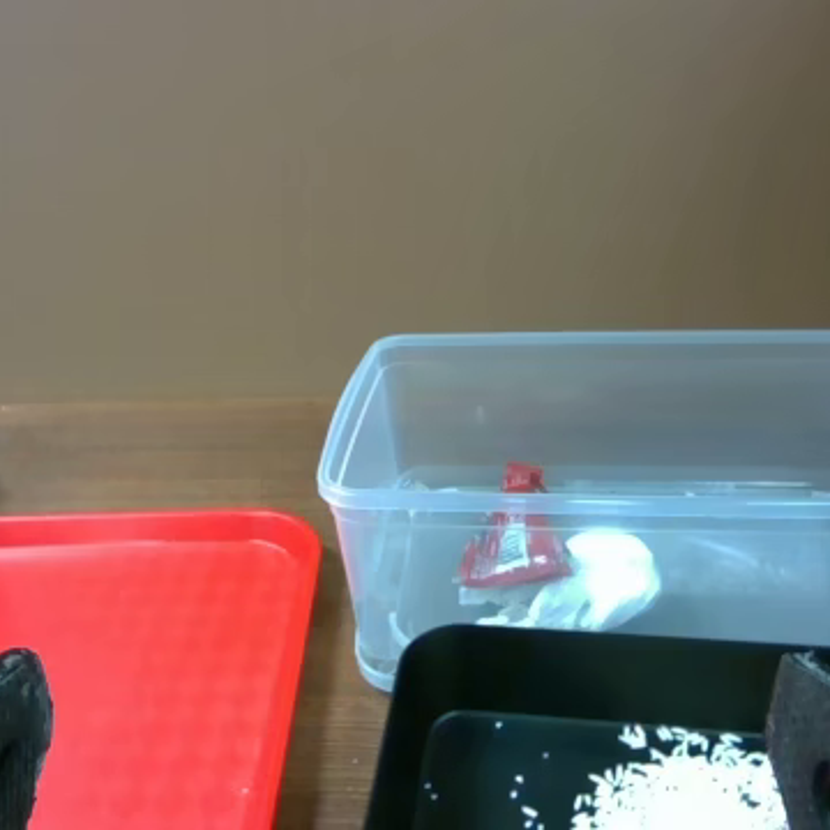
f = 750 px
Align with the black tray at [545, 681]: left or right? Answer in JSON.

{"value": "right"}

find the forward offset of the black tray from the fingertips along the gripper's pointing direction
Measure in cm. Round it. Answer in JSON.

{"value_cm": 17}

